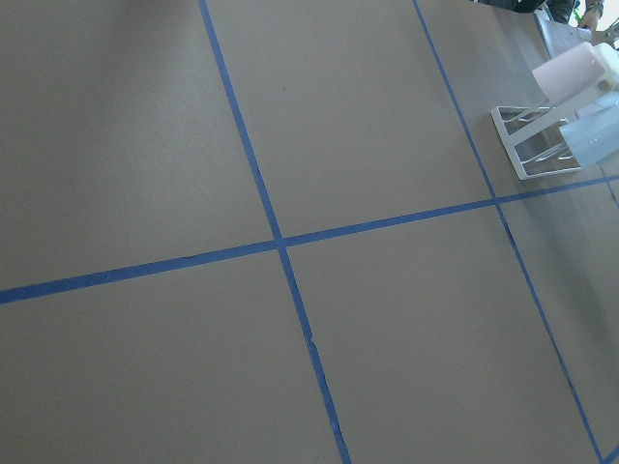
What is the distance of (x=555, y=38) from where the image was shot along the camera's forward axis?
1.030 m

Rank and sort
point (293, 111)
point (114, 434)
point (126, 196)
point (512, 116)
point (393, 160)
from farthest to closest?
1. point (512, 116)
2. point (393, 160)
3. point (293, 111)
4. point (126, 196)
5. point (114, 434)

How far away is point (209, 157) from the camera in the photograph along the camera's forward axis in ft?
1.501

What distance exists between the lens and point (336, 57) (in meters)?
0.610

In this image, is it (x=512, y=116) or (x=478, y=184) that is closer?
(x=478, y=184)

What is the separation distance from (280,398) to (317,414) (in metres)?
0.042

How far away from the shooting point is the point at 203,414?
373 mm

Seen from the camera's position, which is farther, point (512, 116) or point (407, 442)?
point (512, 116)

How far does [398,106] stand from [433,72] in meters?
0.129

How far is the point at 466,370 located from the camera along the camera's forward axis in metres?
0.544

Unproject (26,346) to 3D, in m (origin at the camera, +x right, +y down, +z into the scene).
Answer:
(-0.206, 0.081, 0.326)

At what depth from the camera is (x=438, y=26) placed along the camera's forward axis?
2.552ft

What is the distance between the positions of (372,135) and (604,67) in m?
0.376

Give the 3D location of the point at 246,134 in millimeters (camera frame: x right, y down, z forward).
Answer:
(-69, -109, 490)

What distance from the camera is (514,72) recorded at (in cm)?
86.7

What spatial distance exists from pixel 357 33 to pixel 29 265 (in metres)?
0.524

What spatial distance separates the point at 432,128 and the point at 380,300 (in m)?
0.302

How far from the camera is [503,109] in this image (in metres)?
0.777

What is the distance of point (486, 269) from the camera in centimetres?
62.5

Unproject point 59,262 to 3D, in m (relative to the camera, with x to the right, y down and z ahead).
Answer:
(-0.198, 0.022, 0.355)

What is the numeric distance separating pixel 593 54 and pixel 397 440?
61.6 centimetres

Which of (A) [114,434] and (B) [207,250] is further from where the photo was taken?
(B) [207,250]

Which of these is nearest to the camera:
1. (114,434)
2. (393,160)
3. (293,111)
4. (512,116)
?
(114,434)
